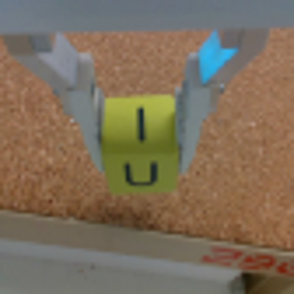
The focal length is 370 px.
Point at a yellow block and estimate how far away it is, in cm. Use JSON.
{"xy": [141, 152], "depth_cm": 17.8}
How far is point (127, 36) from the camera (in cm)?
36.4
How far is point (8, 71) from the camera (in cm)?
29.6
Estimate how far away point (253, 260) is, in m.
0.265
